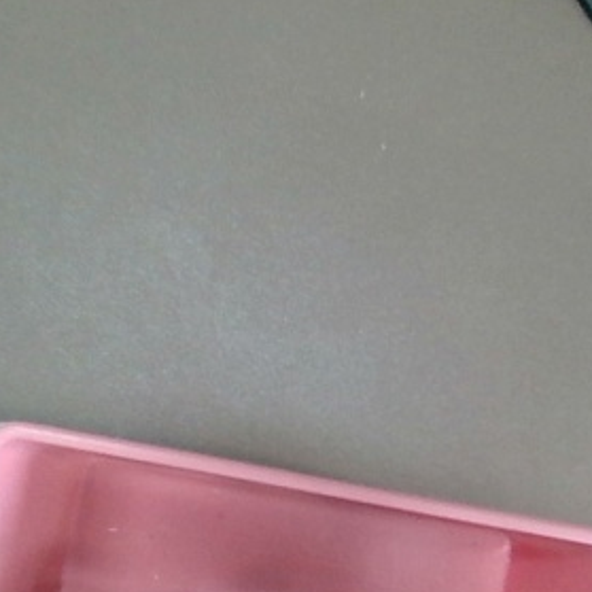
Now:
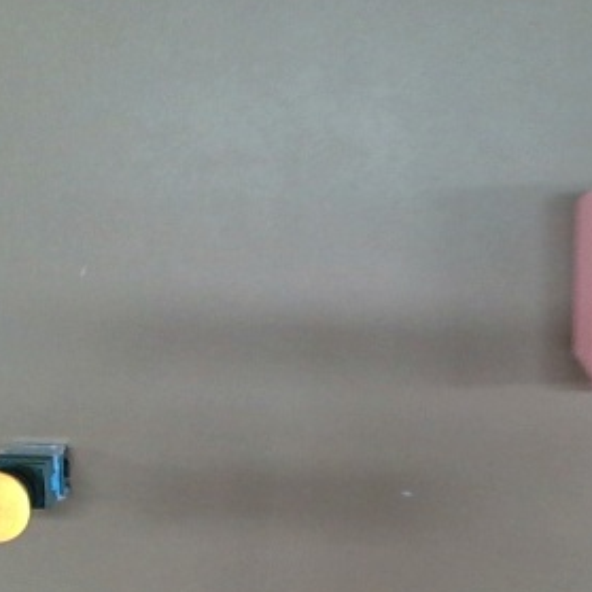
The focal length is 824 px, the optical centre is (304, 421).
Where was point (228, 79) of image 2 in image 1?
out of view
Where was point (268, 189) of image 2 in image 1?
out of view
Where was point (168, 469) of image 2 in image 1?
out of view
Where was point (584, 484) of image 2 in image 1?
out of view
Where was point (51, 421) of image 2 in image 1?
out of view
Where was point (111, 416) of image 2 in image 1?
out of view
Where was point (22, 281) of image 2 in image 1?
out of view
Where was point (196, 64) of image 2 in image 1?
out of view
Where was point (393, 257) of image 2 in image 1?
out of view
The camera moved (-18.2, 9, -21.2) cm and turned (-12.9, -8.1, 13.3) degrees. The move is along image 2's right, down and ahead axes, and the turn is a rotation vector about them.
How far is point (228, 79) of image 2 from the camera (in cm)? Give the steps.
Same point in image 1: out of view, so can't triangulate
Depth ≈ 44.3 cm
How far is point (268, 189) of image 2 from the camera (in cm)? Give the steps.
Same point in image 1: out of view, so can't triangulate
Depth ≈ 45.7 cm
